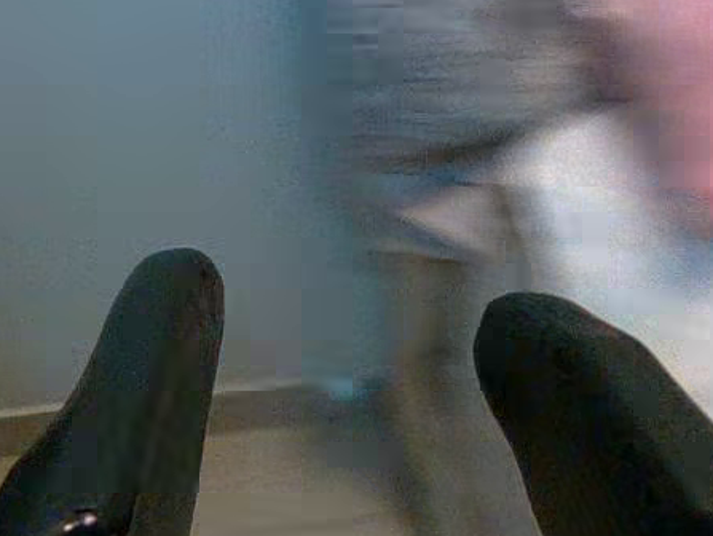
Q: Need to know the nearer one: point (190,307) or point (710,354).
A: point (190,307)
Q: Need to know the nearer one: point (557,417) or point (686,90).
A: point (557,417)
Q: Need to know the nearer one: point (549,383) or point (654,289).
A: point (549,383)
